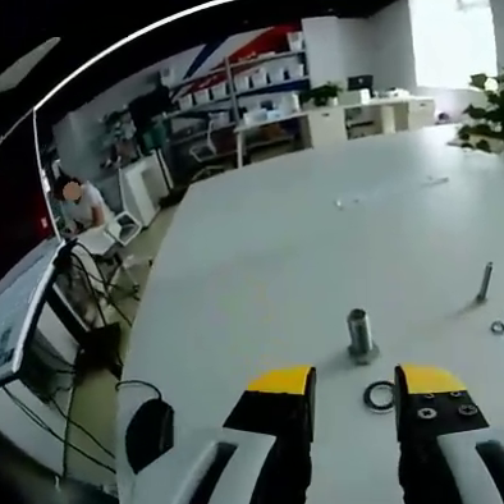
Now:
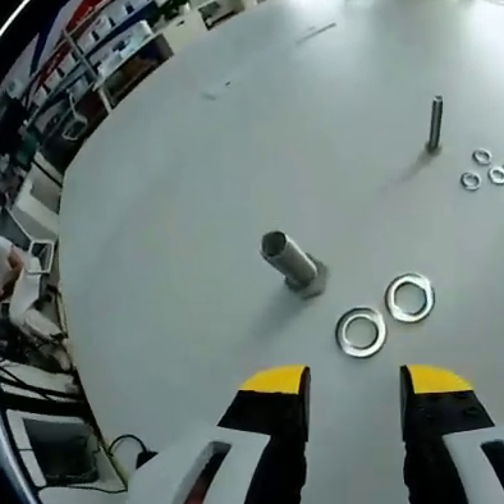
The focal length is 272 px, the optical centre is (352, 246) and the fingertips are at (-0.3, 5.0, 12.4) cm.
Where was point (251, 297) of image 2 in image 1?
[317, 349]
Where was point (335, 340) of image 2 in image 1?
[364, 397]
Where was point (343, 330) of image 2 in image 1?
[371, 392]
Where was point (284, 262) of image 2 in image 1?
[358, 328]
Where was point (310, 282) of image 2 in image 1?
[366, 352]
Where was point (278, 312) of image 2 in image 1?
[334, 365]
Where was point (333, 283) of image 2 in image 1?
[378, 362]
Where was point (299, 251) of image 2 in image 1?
[368, 329]
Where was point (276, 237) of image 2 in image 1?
[359, 312]
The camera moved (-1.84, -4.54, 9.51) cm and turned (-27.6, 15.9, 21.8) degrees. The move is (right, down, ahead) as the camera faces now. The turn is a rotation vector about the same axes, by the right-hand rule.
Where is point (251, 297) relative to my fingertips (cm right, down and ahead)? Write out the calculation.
In image 1: (317, 349)
Lens distortion: too large to triangulate
Depth ≈ 21.0 cm
Right of the camera ≈ -8.3 cm
Down from the camera ≈ 4.2 cm
From the fingertips = (right, down, depth) - fingertips = (-8.3, 4.2, 21.0) - (-0.3, 5.0, 12.4) = (-8.0, -0.8, 8.6) cm
Between the fingers? no
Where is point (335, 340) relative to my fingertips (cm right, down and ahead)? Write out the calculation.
In image 1: (364, 397)
Lens distortion: too large to triangulate
Depth ≈ 18.7 cm
Right of the camera ≈ -1.2 cm
Down from the camera ≈ 6.8 cm
From the fingertips = (right, down, depth) - fingertips = (-1.2, 6.8, 18.7) - (-0.3, 5.0, 12.4) = (-0.9, 1.8, 6.3) cm
Between the fingers? no
